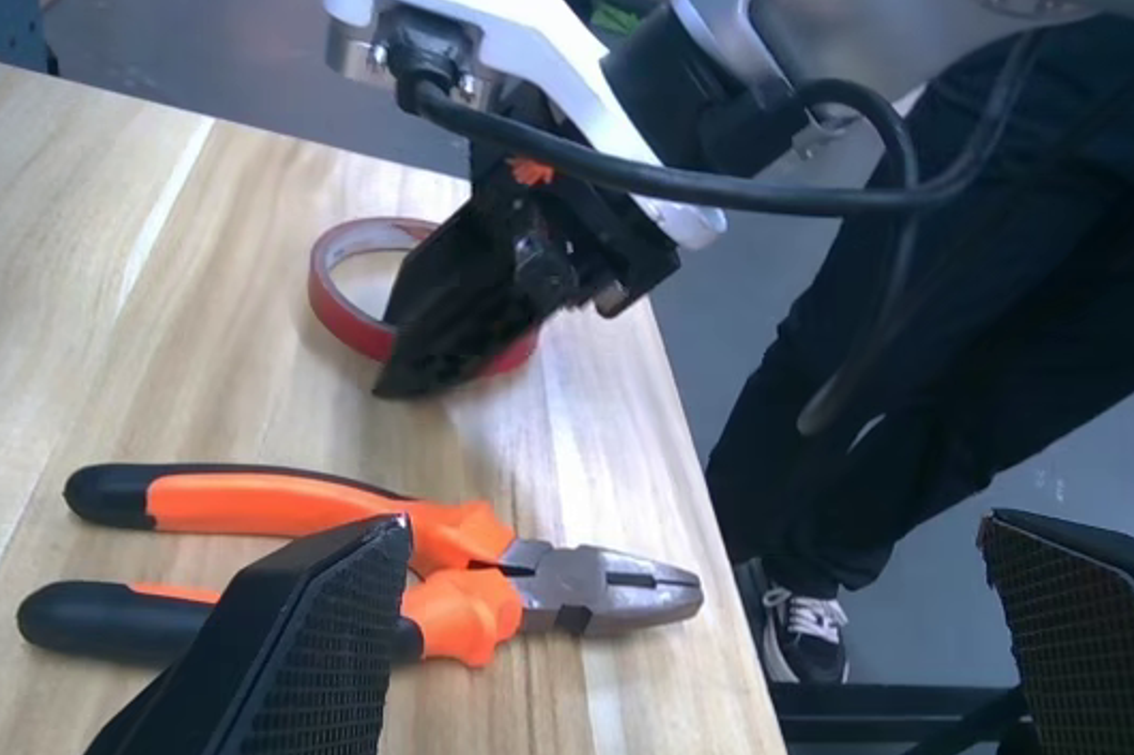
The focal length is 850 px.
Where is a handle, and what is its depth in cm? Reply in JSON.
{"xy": [167, 499], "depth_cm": 20.5}
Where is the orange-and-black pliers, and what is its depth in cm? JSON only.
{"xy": [495, 584], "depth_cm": 20.9}
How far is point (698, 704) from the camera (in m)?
0.227
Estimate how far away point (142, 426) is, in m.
0.230
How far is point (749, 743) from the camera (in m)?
0.224
